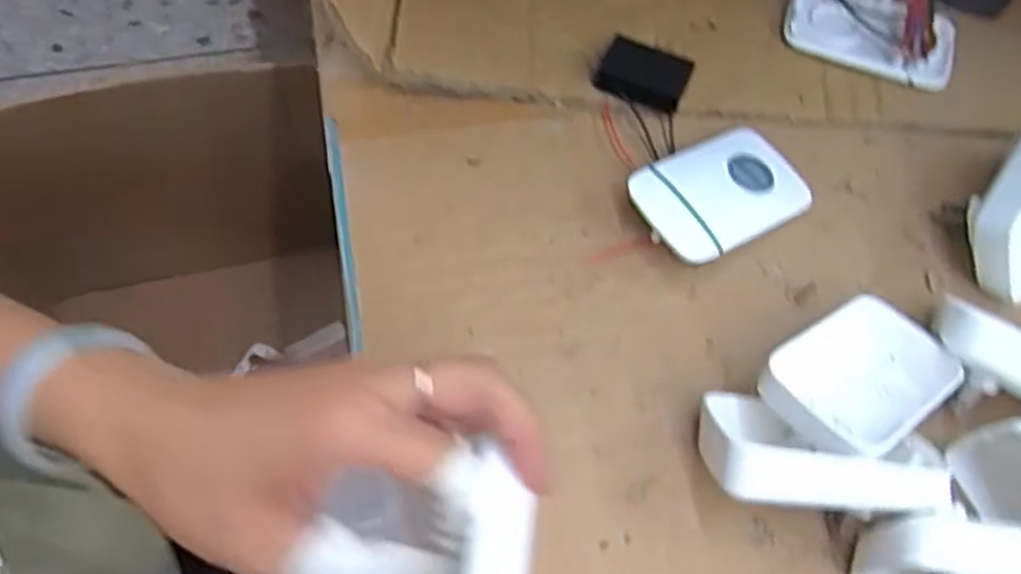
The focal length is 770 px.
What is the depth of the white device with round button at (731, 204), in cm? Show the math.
Opposite edges: (653, 236), (793, 166)
Physical size: about 8.2 cm
Size in pixels = sqrt((793 - 653)^2 + (236 - 166)^2) = 157 px
Distance from the camera = focal length * physical size / size in pixels = 770 * 8.2 / 157 = 40.2 cm
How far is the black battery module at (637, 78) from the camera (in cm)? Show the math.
Opposite edges: (600, 59), (685, 89)
Physical size: about 5.0 cm
Size in pixels = sqrt((685 - 600)^2 + (89 - 59)^2) = 90 px
Distance from the camera = focal length * physical size / size in pixels = 770 * 5.0 / 90 = 42.8 cm
